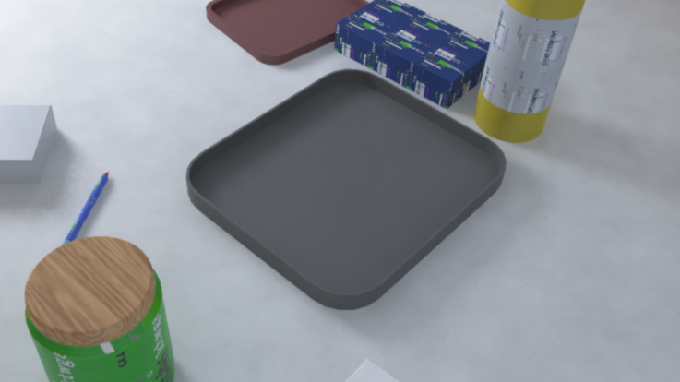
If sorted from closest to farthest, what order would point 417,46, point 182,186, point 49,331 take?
point 49,331
point 182,186
point 417,46

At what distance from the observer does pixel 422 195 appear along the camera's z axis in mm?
736

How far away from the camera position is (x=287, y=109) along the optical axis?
31.72 inches

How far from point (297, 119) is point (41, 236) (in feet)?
0.93

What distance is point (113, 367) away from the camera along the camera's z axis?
0.49m

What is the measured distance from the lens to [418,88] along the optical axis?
845 millimetres

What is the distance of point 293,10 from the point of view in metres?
0.95

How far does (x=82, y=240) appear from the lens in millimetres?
517

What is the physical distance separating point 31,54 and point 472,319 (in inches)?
22.78

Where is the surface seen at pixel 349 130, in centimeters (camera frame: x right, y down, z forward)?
(1.0, -6.3, 79.6)

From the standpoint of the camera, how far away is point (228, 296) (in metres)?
0.64

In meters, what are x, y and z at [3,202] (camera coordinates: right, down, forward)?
(-0.313, 0.011, 0.700)

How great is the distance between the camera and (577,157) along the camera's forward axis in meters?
0.79

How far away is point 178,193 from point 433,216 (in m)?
0.24

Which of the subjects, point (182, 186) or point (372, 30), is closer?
point (182, 186)

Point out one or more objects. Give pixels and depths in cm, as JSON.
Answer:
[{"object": "tray", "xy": [284, 15], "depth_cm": 94.4}, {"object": "pen", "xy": [87, 208], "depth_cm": 69.1}, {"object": "box", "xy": [413, 49], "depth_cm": 84.6}, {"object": "jar", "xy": [101, 327], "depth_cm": 46.9}]

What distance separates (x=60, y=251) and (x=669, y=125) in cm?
65.2

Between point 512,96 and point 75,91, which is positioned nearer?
point 512,96
